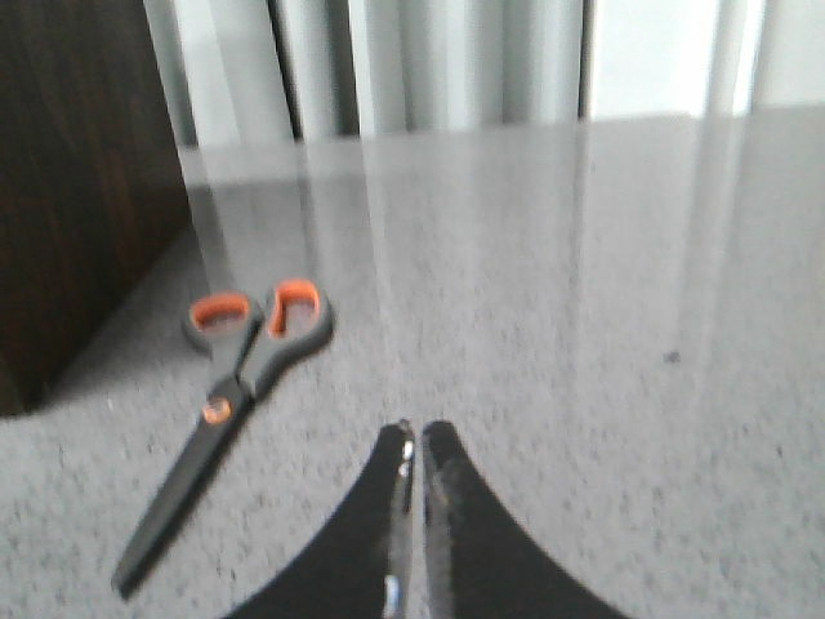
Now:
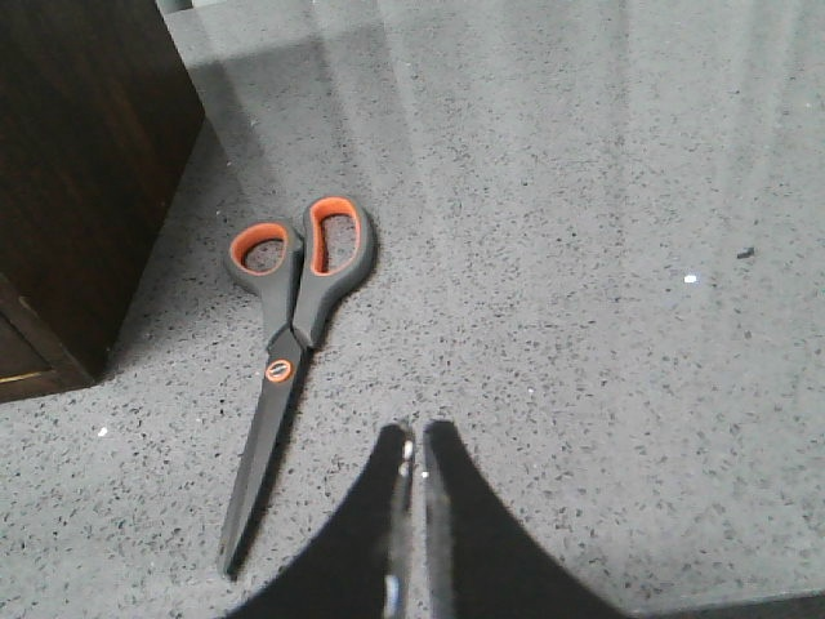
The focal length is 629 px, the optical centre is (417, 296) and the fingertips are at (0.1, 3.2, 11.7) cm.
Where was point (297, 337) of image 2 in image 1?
[241, 386]
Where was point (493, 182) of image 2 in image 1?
[448, 288]
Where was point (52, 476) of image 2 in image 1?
out of view
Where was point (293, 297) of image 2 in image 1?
[244, 353]
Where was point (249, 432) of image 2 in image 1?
[173, 466]
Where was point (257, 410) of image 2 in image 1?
[186, 446]
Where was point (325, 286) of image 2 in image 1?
[278, 347]
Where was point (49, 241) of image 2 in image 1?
[21, 262]
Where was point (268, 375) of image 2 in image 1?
[205, 414]
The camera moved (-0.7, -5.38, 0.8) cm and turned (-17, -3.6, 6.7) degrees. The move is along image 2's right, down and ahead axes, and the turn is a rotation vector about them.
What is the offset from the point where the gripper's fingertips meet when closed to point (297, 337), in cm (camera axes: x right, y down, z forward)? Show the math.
Same point in image 1: (241, 386)
Lens distortion: small
Corrected for the turn = (241, 386) rotated by (17, 3.6, -6.7) degrees = (284, 216)
Shift in y = 216 - 337 = -121 px
Pixels from centre = 216 - 296 = -80 px
Depth = (focal length * move down - pixels from centre * move ahead) / shift = (629 * (-5.38) - (-80) * 0.8) / (-121) = (-3384.02 - (-64)) / (-121) = -3320.02 / (-121) = 27.4 cm
Right of the camera = (x - centre x) * depth / focal length = (297 - 417) * 27.4 / 629 = -5.2 cm
Down from the camera = (y - centre y) * depth / focal length = (337 - 296) * 27.4 / 629 = 1.8 cm
Offset = (right, down, depth) - fingertips = (-5.2, 1.8, 27.4) - (0.1, 3.2, 11.7) = (-5.3, -1.4, 15.7) cm
Is that point where the fingertips would close? no
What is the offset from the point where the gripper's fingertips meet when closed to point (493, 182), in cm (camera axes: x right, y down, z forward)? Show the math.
Same point in image 1: (448, 288)
Lens distortion: small
Corrected for the turn = (448, 288) rotated by (17, 3.6, -6.7) degrees = (478, 88)
Shift in y = 88 - 182 = -94 px
Pixels from centre = 88 - 296 = -208 px
Depth = (focal length * move down - pixels from centre * move ahead) / shift = (629 * (-5.38) - (-208) * 0.8) / (-94) = (-3384.02 - (-166.4)) / (-94) = -3217.62 / (-94) = 34.2 cm
Right of the camera = (x - centre x) * depth / focal length = (493 - 417) * 34.2 / 629 = 4.1 cm
Down from the camera = (y - centre y) * depth / focal length = (182 - 296) * 34.2 / 629 = -6.2 cm
Offset = (right, down, depth) - fingertips = (4.1, -6.2, 34.2) - (0.1, 3.2, 11.7) = (4.0, -9.4, 22.5) cm
Is that point where the fingertips would close? no
